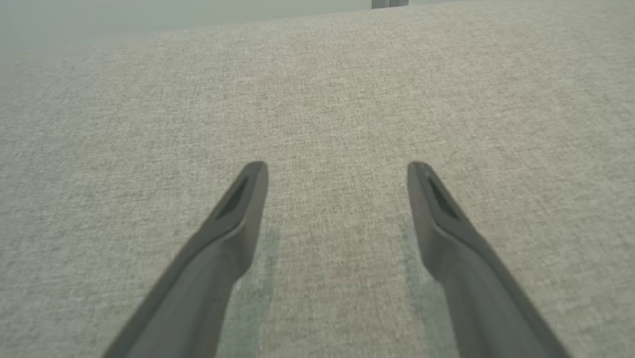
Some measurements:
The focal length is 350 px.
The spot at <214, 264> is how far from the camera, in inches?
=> Maybe 3.0 inches.
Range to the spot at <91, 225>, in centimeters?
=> That's 12.7 centimeters.
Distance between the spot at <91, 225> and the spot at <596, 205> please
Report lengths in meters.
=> The distance is about 0.178 meters.
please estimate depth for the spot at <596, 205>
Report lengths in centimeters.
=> Roughly 11.8 centimeters.
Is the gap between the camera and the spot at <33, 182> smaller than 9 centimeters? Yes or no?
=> no
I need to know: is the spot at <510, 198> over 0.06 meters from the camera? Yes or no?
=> yes
